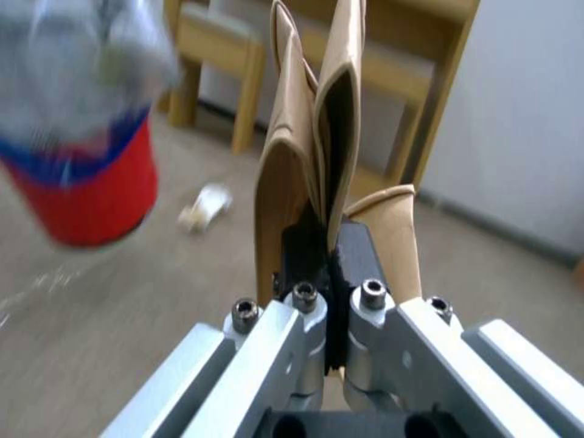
> Given the point at (x=541, y=52) and the point at (x=249, y=255), return the one farther from the camera.
point at (x=541, y=52)
> How far is the point at (x=509, y=74) from where the picture was taken? Give it in feet. Roughly is fine.
5
> Tell me how far into the scene the point at (x=260, y=20) sits, measured from the camera. Give it in feet. Roughly is fine.
5
> Could you check which is nearer to the camera, the point at (x=510, y=129) or the point at (x=415, y=162)?
point at (x=415, y=162)
> Find the depth of the point at (x=11, y=390). Give it in feet. Roughly is fine.
1
> How far does the point at (x=510, y=129) sit from the point at (x=11, y=390)? Give it in feet. Roughly is fine.
6
> If you stretched a string from the point at (x=260, y=20) straight to the point at (x=509, y=74), how long would it be? Give it in feet. Roughly is fine.
4
